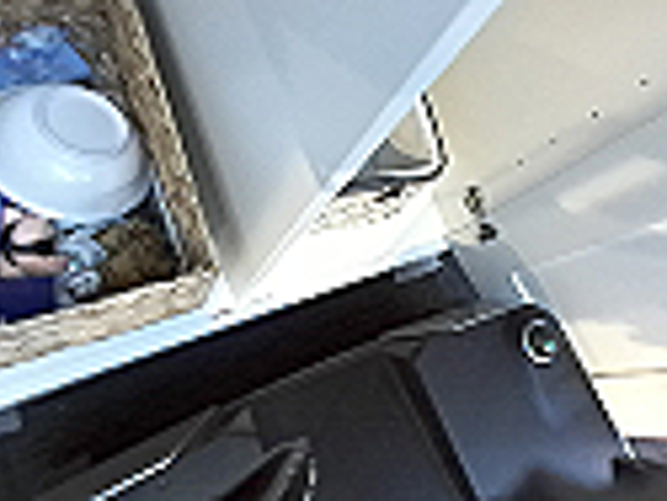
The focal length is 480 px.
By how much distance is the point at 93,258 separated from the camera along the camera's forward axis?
59.2 centimetres

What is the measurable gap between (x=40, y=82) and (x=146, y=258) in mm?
263

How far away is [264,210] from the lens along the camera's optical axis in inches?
17.81

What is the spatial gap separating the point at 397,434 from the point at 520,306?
0.23 metres

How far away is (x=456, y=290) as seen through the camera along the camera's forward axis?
0.90m

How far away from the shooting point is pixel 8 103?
572 millimetres

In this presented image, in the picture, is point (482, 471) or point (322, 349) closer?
point (482, 471)

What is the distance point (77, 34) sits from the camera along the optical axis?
683mm

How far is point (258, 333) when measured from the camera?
0.77 m

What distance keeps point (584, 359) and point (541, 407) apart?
0.634 ft

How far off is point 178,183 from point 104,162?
0.386 feet

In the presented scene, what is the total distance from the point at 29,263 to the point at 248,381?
0.33 m

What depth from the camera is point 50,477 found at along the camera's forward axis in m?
0.63

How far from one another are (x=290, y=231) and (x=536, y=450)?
399mm

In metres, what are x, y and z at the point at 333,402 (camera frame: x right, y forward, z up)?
(0.001, 0.550, -0.176)

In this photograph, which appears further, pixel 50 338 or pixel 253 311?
pixel 253 311

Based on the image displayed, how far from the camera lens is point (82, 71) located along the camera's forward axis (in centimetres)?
66.4

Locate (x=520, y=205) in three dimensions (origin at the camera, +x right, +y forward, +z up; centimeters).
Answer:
(27.5, 68.5, 6.7)

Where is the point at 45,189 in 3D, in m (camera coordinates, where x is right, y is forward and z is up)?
(-0.320, 0.562, 0.068)

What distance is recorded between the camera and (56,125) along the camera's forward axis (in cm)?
56.7
